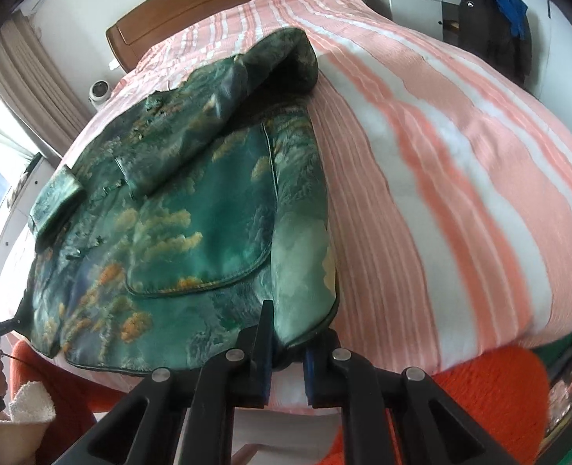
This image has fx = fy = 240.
* **point (x=114, y=246) depth from viewpoint:** 19.7 cm.
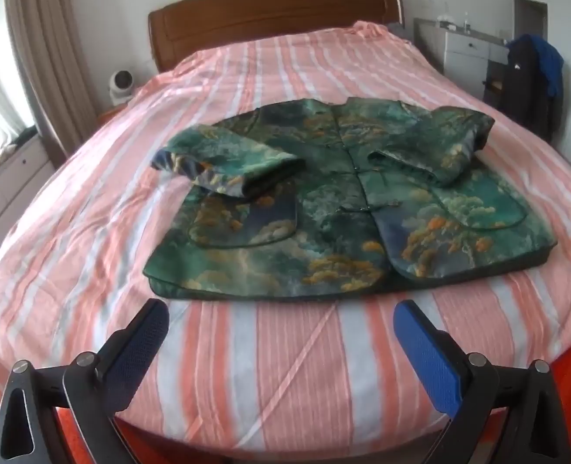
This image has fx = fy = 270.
* **point (x=72, y=113) depth from viewpoint:** 198.6 cm.
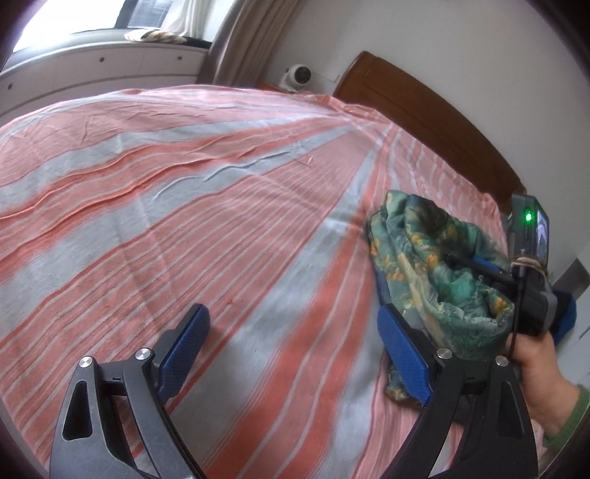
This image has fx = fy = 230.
* **point (x=166, y=70) depth from viewpoint:** 137.3 cm.
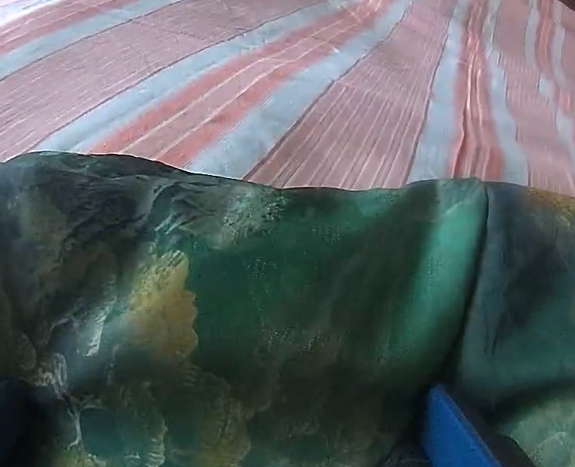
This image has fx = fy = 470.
* **point (x=301, y=65) depth from viewpoint:** 34.8 cm.
